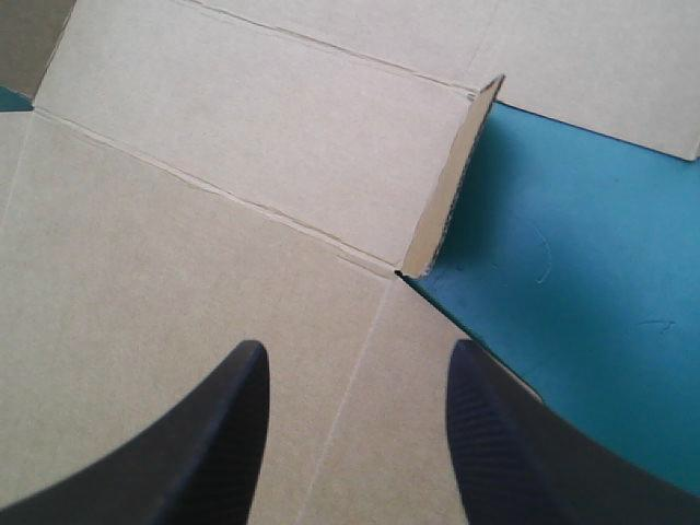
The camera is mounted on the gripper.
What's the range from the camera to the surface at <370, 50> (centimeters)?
29.2
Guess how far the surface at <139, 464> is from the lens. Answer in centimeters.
7.3
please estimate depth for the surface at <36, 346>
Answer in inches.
15.0
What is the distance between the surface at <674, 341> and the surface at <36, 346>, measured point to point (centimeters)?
38.8
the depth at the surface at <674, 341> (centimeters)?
23.9
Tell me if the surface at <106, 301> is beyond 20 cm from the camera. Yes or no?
yes
